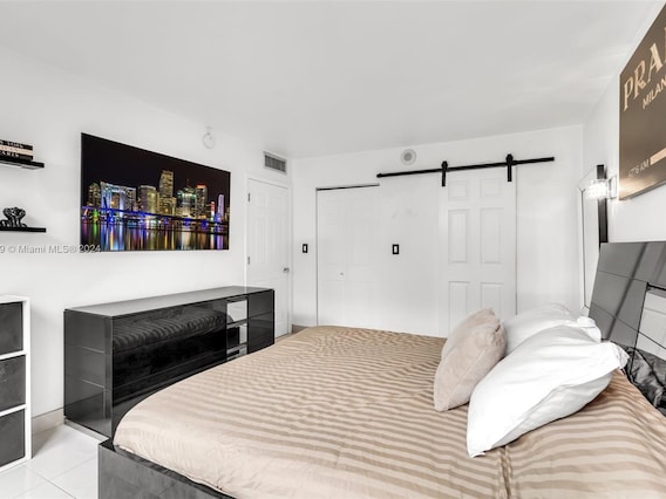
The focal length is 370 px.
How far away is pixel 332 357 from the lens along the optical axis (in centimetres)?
210

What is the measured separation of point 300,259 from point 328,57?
315cm

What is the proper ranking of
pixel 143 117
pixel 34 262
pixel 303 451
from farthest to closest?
pixel 143 117
pixel 34 262
pixel 303 451

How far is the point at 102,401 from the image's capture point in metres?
2.37

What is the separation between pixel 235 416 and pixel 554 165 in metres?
4.05

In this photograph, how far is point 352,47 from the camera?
7.73 feet

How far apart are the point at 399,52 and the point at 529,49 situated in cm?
83

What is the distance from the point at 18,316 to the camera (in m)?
2.15

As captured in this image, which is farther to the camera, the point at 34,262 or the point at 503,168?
the point at 503,168

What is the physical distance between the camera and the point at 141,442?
141 cm

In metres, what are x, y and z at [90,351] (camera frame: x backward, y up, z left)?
(-2.45, -0.68, 1.61)

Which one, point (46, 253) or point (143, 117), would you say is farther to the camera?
point (143, 117)

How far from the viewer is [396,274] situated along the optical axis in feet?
15.4

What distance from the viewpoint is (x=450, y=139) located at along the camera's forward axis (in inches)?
172

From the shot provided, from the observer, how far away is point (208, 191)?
12.6ft

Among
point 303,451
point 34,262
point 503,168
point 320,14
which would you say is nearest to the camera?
point 303,451

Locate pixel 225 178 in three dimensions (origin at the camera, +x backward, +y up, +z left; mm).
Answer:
(-4060, 777, 1176)

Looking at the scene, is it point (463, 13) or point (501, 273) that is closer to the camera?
point (463, 13)

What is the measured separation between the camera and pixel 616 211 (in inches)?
104

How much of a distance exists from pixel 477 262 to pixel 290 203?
257 centimetres

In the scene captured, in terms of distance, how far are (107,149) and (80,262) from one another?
91 cm

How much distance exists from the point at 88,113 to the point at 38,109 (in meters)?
0.34

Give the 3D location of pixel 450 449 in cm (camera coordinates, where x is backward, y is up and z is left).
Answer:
(-116, -62, -36)
